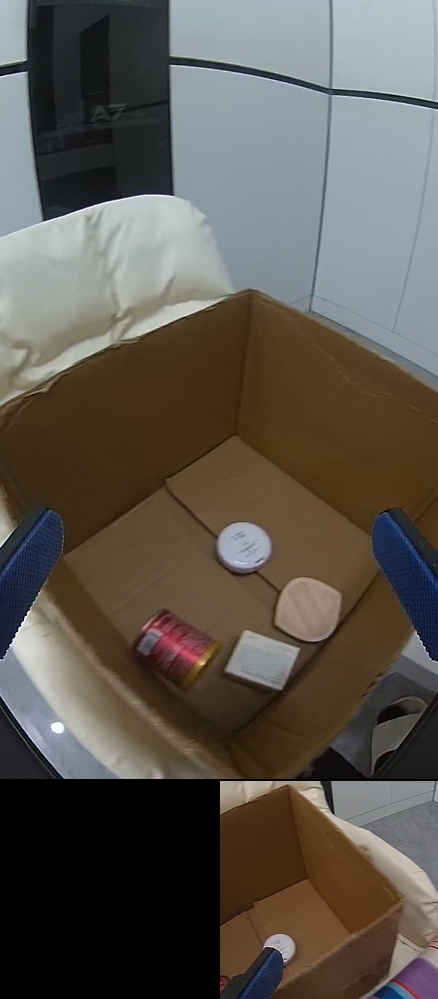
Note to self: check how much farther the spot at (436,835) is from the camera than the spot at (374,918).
910 millimeters
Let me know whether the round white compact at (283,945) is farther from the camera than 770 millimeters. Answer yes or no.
no
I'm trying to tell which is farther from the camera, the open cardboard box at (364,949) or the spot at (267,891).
the spot at (267,891)
